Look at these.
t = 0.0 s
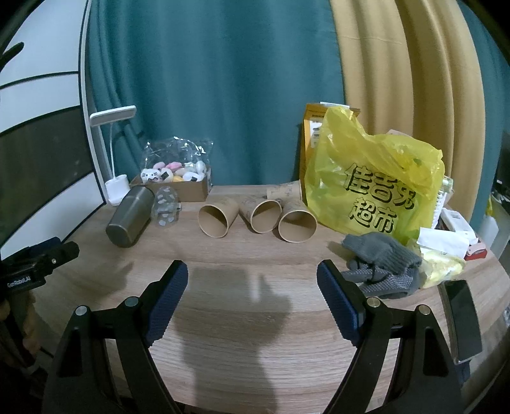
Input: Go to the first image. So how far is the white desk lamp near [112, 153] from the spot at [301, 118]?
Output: About 62.3 cm.
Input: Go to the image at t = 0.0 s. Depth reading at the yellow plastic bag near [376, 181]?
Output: About 33.7 cm.
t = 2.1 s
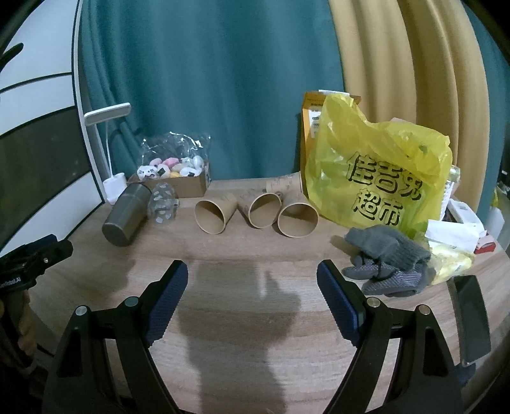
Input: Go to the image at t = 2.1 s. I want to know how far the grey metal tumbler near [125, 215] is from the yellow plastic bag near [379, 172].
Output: About 52.2 cm.
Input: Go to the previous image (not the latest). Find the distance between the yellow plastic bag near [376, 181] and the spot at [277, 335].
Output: About 33.2 cm.
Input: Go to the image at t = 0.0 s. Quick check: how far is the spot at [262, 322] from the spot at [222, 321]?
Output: About 5.6 cm.
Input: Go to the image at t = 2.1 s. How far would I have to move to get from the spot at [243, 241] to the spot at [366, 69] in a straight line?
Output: About 57.6 cm.
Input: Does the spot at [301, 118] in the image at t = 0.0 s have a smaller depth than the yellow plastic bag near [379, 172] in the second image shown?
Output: No.
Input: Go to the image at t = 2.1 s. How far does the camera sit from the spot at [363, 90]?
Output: About 43.1 cm.
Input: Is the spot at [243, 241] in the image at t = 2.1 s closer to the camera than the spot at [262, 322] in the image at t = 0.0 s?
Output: No.
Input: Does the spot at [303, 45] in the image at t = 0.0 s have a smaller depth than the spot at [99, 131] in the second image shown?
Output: Yes.
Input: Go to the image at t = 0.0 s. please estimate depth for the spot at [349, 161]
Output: About 36.4 cm.
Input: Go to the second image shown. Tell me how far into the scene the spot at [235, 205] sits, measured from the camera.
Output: About 43.4 cm.
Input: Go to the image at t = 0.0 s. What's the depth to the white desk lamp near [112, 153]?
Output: About 53.2 cm.
